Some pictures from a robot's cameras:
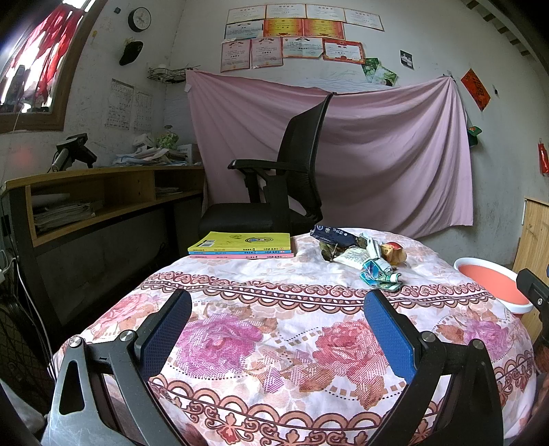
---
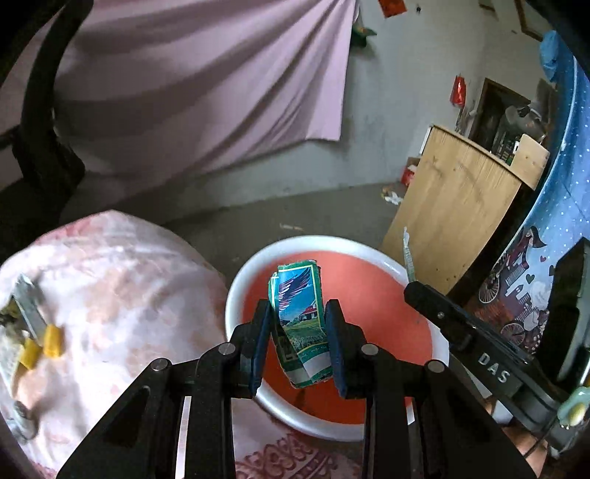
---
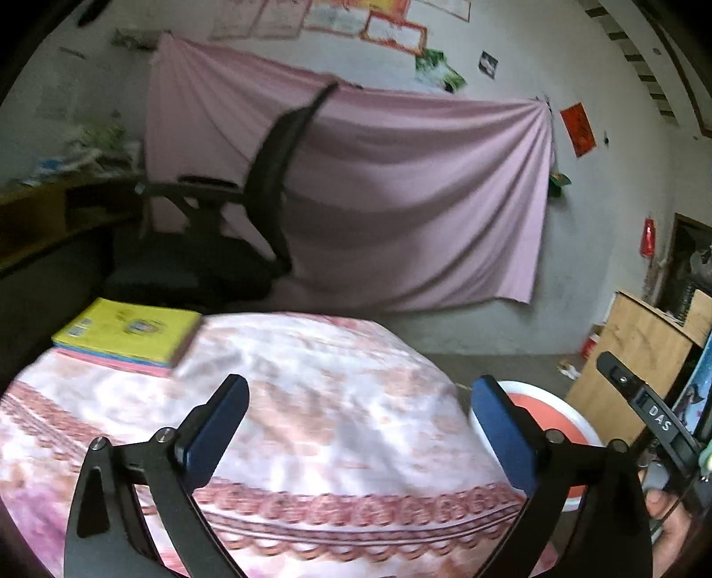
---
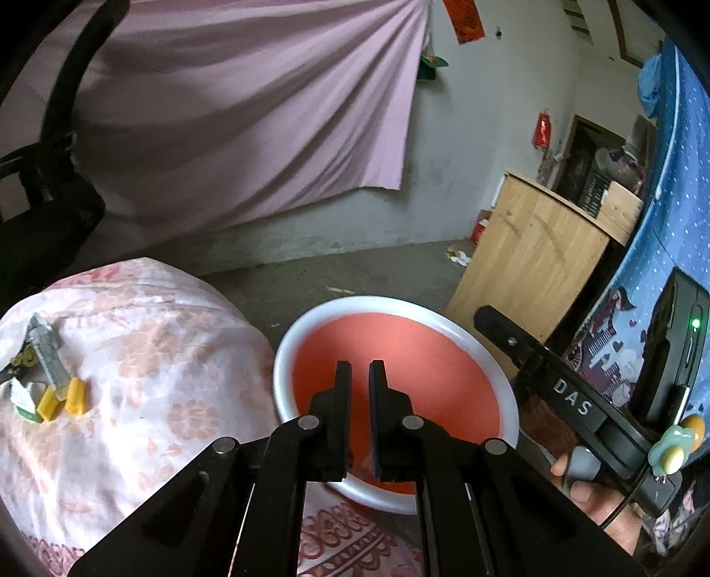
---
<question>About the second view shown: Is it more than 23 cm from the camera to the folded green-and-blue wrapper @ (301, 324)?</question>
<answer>Nope</answer>
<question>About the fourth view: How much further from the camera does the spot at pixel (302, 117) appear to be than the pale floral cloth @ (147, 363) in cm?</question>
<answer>67.4 cm</answer>
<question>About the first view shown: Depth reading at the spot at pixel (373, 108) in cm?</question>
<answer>100.0 cm</answer>
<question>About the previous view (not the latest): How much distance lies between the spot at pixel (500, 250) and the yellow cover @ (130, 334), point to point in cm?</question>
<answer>139.6 cm</answer>
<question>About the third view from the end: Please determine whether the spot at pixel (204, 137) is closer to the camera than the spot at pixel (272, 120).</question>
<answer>Yep</answer>
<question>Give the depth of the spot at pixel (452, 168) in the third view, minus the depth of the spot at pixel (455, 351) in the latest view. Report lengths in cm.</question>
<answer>65.3 cm</answer>
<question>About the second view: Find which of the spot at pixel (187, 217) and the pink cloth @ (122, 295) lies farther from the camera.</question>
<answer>The spot at pixel (187, 217)</answer>
